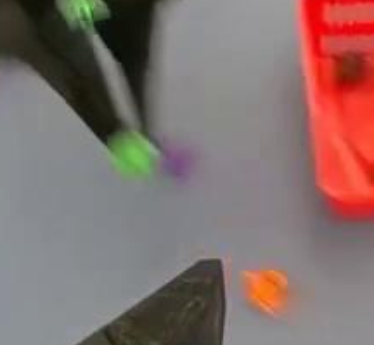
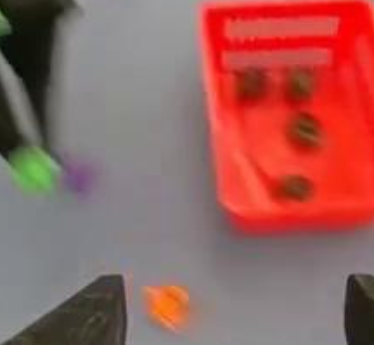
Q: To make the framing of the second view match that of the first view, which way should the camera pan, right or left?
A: left
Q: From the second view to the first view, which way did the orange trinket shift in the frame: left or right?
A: right
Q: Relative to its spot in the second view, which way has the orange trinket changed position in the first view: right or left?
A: right
